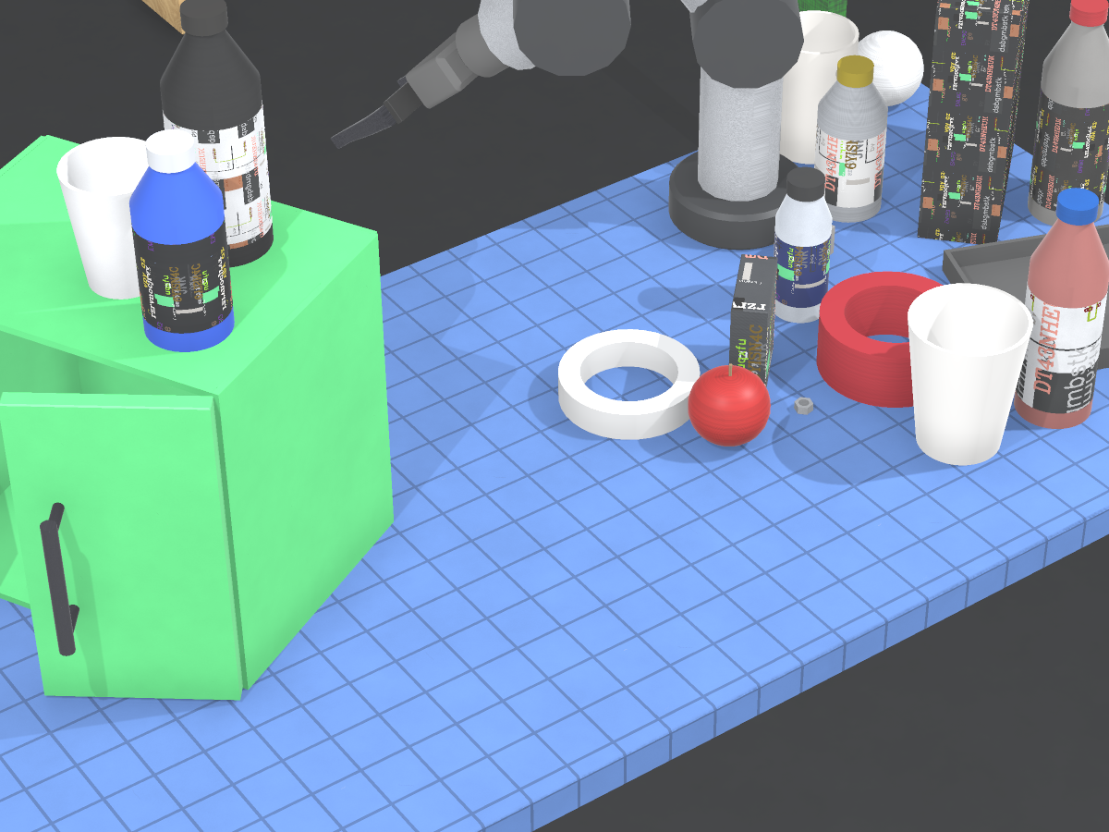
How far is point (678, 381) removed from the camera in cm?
220.7

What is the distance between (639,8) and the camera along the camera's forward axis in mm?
4528

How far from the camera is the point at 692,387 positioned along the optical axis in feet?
7.121

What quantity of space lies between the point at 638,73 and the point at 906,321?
2.146 metres

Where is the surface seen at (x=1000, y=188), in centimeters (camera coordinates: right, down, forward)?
(36.5, -18.6, 235.2)

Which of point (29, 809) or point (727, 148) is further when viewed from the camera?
point (727, 148)

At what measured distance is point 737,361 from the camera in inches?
86.58

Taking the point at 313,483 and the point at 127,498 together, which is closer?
the point at 127,498

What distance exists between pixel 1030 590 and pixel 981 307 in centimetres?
133.4

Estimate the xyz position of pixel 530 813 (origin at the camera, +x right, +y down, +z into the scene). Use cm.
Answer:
(-1.6, 26.2, 189.6)

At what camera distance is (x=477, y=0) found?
455.2cm

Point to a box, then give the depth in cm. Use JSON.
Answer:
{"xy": [971, 117], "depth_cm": 231.8}

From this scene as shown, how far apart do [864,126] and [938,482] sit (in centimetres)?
35.9

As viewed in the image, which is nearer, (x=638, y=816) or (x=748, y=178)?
(x=748, y=178)

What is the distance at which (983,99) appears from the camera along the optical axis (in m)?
2.305

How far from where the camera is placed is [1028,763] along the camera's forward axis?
320.8 cm

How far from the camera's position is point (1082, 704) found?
3281 millimetres

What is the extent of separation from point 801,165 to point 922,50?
1996 mm
